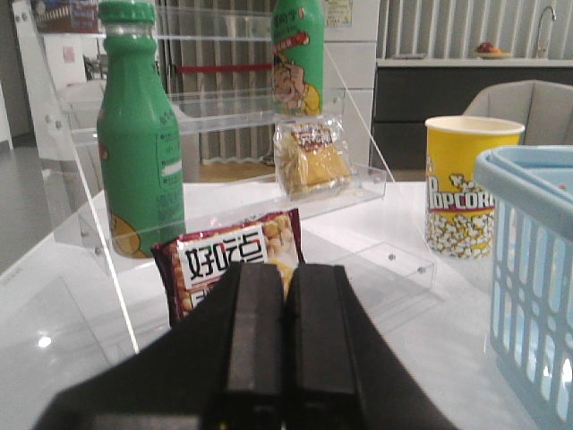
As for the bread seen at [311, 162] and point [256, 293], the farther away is the bread seen at [311, 162].
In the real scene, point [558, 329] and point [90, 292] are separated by 470 millimetres, point to point.
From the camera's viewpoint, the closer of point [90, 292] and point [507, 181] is point [507, 181].
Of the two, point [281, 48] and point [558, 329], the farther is point [281, 48].
